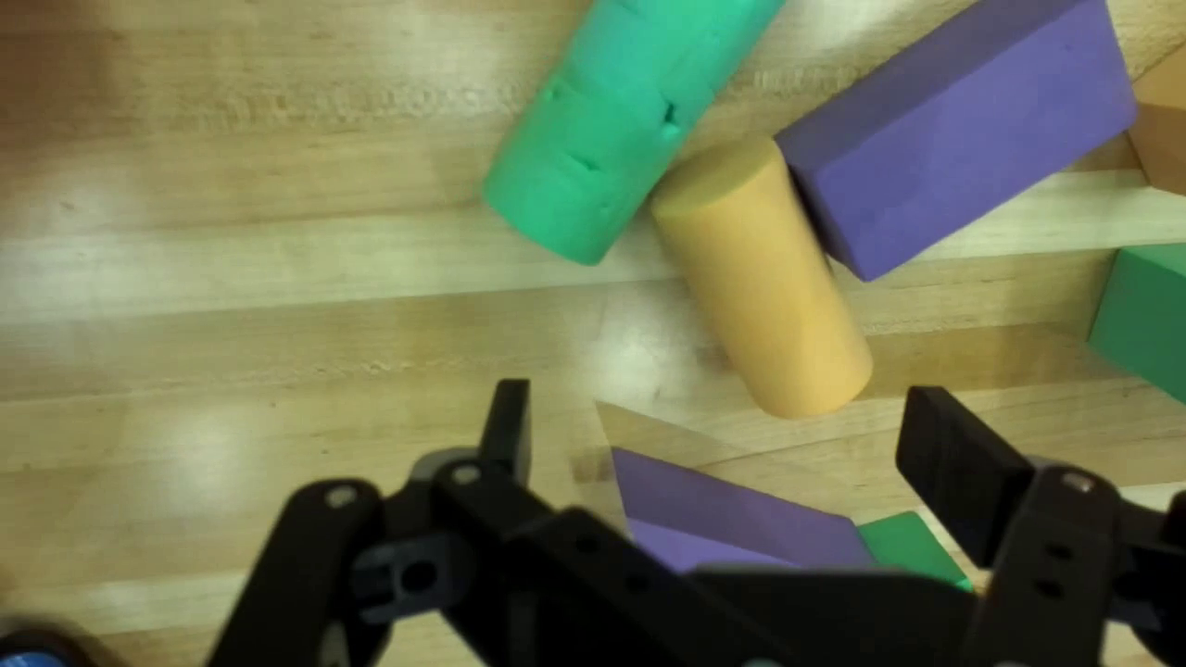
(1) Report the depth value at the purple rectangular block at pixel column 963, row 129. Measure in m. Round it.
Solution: The camera sees the purple rectangular block at pixel column 963, row 129 at a depth of 0.16 metres.
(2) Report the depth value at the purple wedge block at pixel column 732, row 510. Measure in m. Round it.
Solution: The camera sees the purple wedge block at pixel column 732, row 510 at a depth of 0.23 metres.
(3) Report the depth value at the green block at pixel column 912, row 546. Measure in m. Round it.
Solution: The camera sees the green block at pixel column 912, row 546 at a depth of 0.25 metres.
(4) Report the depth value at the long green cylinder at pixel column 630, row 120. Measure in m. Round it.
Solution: The camera sees the long green cylinder at pixel column 630, row 120 at a depth of 0.16 metres.
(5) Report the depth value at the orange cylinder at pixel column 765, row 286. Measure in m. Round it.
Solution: The camera sees the orange cylinder at pixel column 765, row 286 at a depth of 0.18 metres.
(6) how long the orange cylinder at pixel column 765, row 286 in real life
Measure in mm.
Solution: The length of the orange cylinder at pixel column 765, row 286 is about 80 millimetres.
